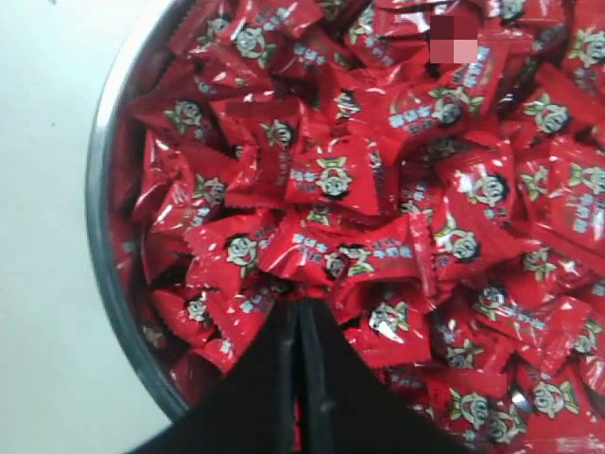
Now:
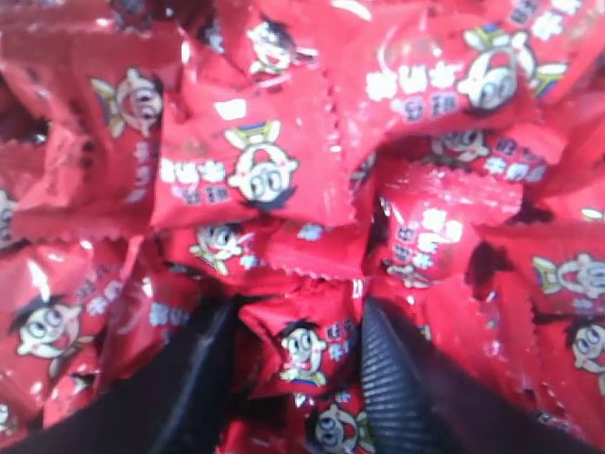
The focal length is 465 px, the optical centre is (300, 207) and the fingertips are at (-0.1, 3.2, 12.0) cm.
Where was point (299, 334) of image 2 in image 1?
[353, 250]
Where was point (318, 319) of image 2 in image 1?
[364, 242]
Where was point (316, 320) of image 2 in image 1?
[363, 243]
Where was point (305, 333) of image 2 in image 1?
[356, 250]
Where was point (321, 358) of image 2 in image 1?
[367, 257]
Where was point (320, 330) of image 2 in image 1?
[366, 247]
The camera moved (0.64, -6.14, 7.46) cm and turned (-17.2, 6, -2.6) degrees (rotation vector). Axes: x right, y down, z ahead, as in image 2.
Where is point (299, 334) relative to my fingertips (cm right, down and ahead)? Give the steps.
Same point in image 1: (353, 250)
Lens distortion: small
Corrected for the turn = (353, 250) rotated by (17.2, -6, 2.6) degrees = (305, 110)
Disparity in y = 110 - 334 = -224 px
Pixels from centre = 110 - 207 = -97 px
Depth = (focal length * move down - pixels from centre * move ahead) / disparity = (465 * (-6.14) - (-97) * 7.46) / (-224) = (-2855.1 - (-723.62)) / (-224) = -2131.48 / (-224) = 9.5 cm
Right of the camera = (x - centre x) * depth / focal length = (299 - 300) * 9.5 / 465 = 0.0 cm
Down from the camera = (y - centre y) * depth / focal length = (334 - 207) * 9.5 / 465 = 2.6 cm
From the fingertips = (right, down, depth) - fingertips = (0.0, 2.6, 9.5) - (-0.1, 3.2, 12.0) = (0.1, -0.6, -2.5) cm
Between the fingers? maybe
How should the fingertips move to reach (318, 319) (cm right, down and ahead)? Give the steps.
Same point in image 1: (364, 242)
Lens distortion: small
Corrected for the turn = (364, 242) rotated by (17.2, -6, 2.6) degrees = (317, 103)
Disparity in y = 103 - 319 = -216 px
Pixels from centre = 103 - 207 = -104 px
Depth = (focal length * move down - pixels from centre * move ahead) / disparity = (465 * (-6.14) - (-104) * 7.46) / (-216) = (-2855.1 - (-775.84)) / (-216) = -2079.26 / (-216) = 9.6 cm
Right of the camera = (x - centre x) * depth / focal length = (318 - 300) * 9.6 / 465 = 0.4 cm
Down from the camera = (y - centre y) * depth / focal length = (319 - 207) * 9.6 / 465 = 2.3 cm
From the fingertips = (right, down, depth) - fingertips = (0.4, 2.3, 9.6) - (-0.1, 3.2, 12.0) = (0.5, -0.9, -2.4) cm
Between the fingers? maybe
